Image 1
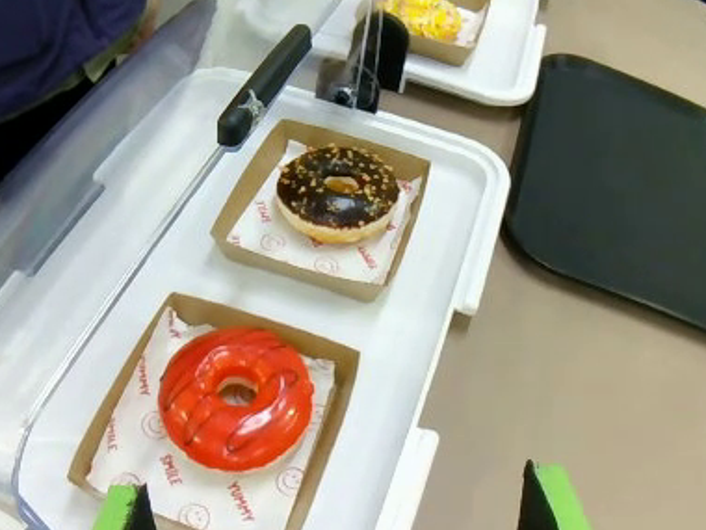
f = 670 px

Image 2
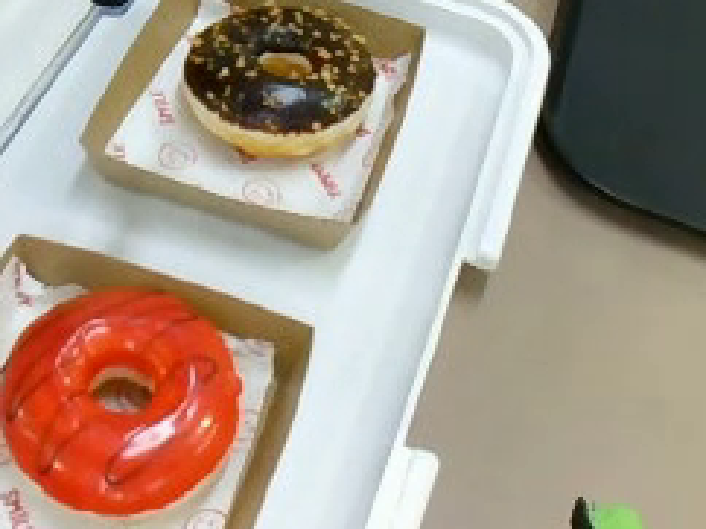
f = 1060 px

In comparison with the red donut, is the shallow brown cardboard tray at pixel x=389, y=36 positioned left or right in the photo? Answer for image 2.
Right

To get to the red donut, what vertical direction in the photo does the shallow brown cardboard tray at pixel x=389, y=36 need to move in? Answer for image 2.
Down

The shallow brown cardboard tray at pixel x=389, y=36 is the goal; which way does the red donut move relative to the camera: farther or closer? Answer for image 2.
Farther

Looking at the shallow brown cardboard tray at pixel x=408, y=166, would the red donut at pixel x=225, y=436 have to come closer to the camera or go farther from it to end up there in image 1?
Farther

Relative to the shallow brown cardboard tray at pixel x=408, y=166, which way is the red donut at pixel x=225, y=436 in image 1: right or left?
Left

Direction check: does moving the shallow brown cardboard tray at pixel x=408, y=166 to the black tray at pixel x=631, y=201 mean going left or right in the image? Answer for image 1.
Right

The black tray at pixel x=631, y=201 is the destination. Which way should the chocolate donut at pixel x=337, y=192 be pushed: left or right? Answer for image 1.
Right

